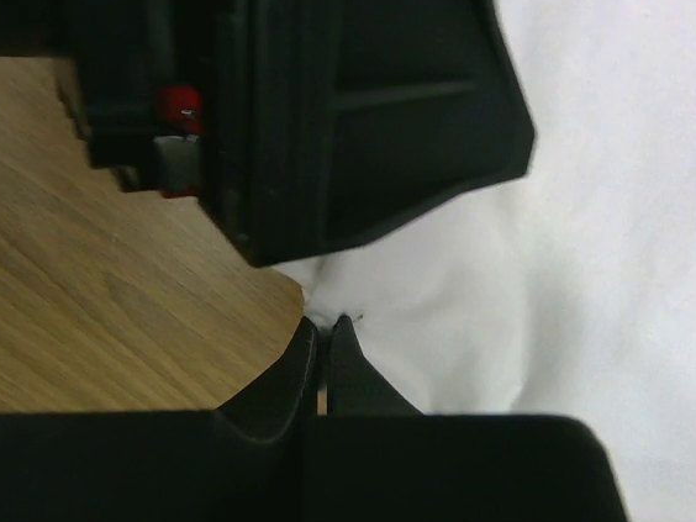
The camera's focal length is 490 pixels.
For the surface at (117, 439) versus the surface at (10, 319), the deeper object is the surface at (10, 319).
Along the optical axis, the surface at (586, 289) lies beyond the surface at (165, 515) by 143 mm.
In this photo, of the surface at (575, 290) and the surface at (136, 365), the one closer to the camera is the surface at (575, 290).
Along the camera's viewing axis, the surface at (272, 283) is 199 mm out.
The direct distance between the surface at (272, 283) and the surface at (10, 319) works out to 113 mm.
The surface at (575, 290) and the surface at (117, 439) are 171 mm apart.
